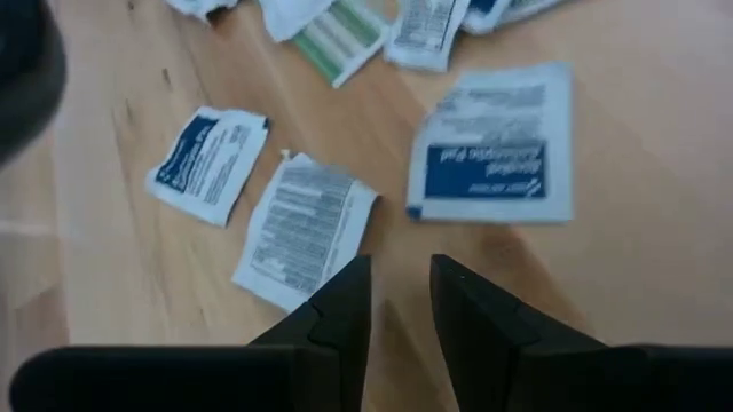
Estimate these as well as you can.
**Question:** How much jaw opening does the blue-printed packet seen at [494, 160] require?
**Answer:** 4.8cm

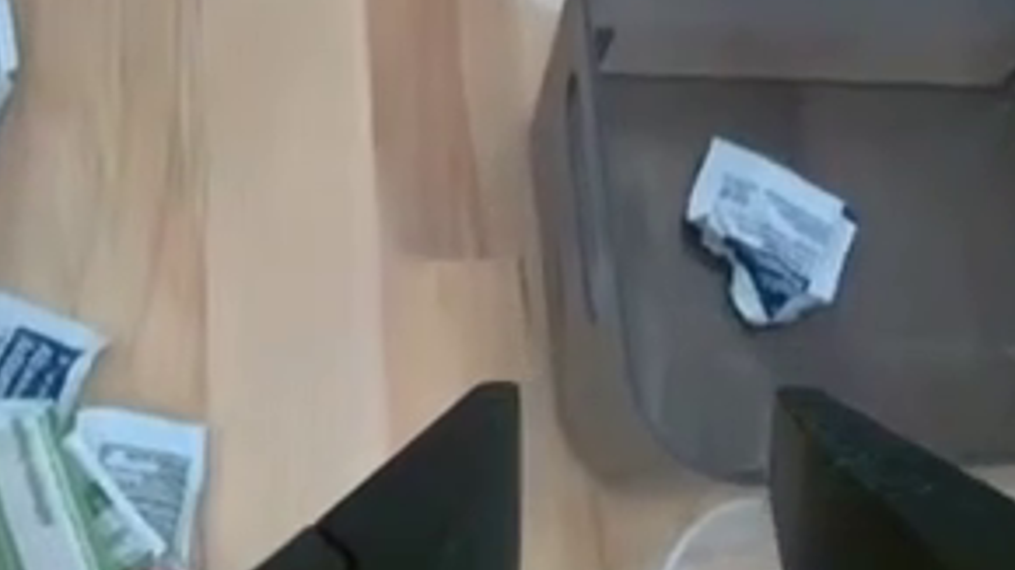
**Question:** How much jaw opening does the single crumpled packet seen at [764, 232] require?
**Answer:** 4.6cm

